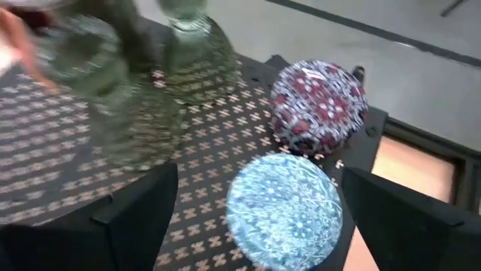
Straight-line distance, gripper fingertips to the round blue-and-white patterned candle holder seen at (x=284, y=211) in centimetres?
Approximately 3.4 cm.
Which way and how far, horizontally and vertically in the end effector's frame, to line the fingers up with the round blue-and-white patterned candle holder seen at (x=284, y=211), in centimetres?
In the gripper frame, pointing the fingers straight at the round blue-and-white patterned candle holder seen at (x=284, y=211) calls for a shift of 1.4 cm to the right and 2.9 cm down.
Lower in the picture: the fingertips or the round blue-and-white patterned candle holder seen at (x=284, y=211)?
In the picture, the round blue-and-white patterned candle holder seen at (x=284, y=211) appears lower than the fingertips.
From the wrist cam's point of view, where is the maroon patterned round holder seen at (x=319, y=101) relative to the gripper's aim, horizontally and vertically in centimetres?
I'd say 4.1 cm to the right and 2.1 cm up.
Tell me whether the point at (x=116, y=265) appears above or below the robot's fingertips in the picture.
The point at (x=116, y=265) appears below the robot's fingertips in the picture.
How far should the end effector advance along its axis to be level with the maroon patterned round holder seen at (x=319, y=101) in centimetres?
5.9 cm more.
